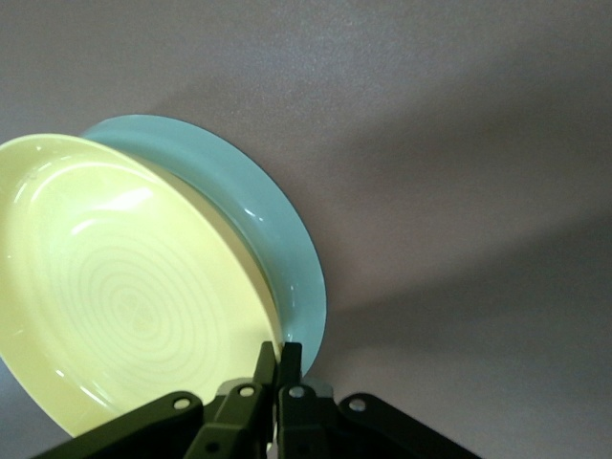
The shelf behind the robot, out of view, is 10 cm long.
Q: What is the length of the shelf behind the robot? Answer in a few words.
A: 10 cm
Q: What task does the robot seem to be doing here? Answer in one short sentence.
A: The gripper seems to be picking up or placing dishes.
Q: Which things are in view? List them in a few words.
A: two dishes, a black gripper, a plain surface
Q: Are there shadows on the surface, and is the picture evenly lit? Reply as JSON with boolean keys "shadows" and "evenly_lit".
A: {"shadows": true, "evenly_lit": false}
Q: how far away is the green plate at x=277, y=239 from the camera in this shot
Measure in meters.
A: Approx. 0.172 meters.
